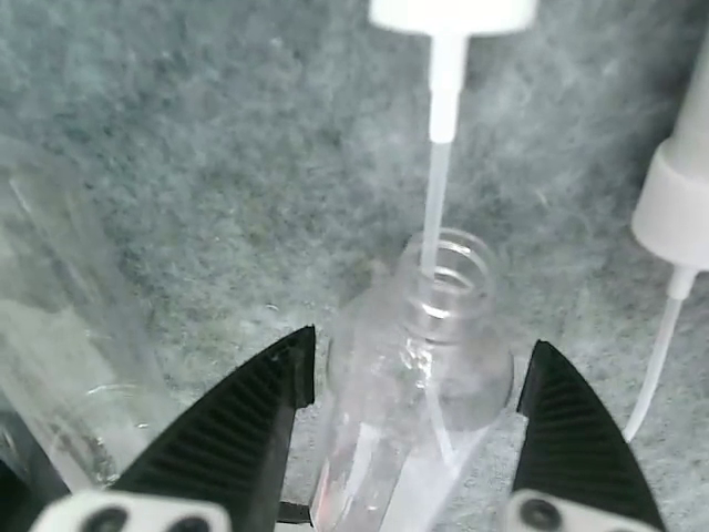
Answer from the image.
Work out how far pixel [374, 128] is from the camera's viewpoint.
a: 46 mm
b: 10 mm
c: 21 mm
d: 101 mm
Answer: d
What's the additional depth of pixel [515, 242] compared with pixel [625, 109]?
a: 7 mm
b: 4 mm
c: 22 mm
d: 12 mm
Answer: c
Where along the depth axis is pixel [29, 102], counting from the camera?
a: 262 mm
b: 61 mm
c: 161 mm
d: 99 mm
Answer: d
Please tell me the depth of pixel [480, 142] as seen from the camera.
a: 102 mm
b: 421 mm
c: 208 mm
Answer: a
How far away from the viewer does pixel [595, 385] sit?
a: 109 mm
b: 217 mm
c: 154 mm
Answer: c
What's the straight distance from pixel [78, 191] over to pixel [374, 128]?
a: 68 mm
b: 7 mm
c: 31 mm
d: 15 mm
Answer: a
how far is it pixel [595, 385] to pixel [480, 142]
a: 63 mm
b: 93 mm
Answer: b
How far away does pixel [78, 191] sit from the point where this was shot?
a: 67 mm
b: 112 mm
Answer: b
